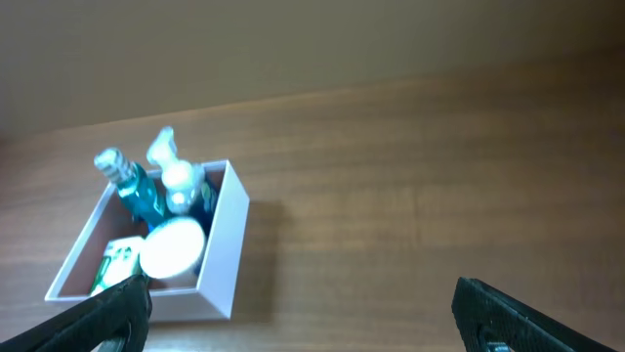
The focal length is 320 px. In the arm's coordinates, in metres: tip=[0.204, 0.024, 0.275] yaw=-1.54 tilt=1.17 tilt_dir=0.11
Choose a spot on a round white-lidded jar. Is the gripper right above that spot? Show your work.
Round white-lidded jar: at (172, 250)
Going straight down, the gripper lands: below the picture
Gap right in the picture ≈ -0.211 m
Gap up in the picture ≈ 0.149 m
Picture right, in the arm's axes = (cos(yaw), sin(yaw)) = (cos(-1.54), sin(-1.54)) = (0.031, -1.000)
Picture up, in the arm's axes = (-sin(yaw), cos(yaw)) = (1.000, 0.031)
Move = gap right × picture right + gap up × picture up = -0.211 × (0.031, -1.000) + 0.149 × (1.000, 0.031) = (0.142, 0.216) m
Target = tip + move = (0.204, 0.024) + (0.142, 0.216) = (0.346, 0.240) m
Length of the move = √(0.142² + 0.216²) = 0.258 m
Lined up (within 0.02 m)? 0.258 ≥ 0.02, so no
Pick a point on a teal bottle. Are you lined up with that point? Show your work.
Teal bottle: at (142, 198)
Going straight down, the gripper lands: below the picture
Gap right in the picture ≈ -0.248 m
Gap up in the picture ≈ 0.204 m
Picture right, in the arm's axes = (cos(yaw), sin(yaw)) = (cos(-1.54), sin(-1.54)) = (0.031, -1.000)
Picture up, in the arm's axes = (-sin(yaw), cos(yaw)) = (1.000, 0.031)
Move = gap right × picture right + gap up × picture up = -0.248 × (0.031, -1.000) + 0.204 × (1.000, 0.031) = (0.196, 0.254) m
Target = tip + move = (0.204, 0.024) + (0.196, 0.254) = (0.400, 0.278) m
Length of the move = √(0.196² + 0.254²) = 0.321 m
Lined up (within 0.02 m)? 0.321 ≥ 0.02, so no
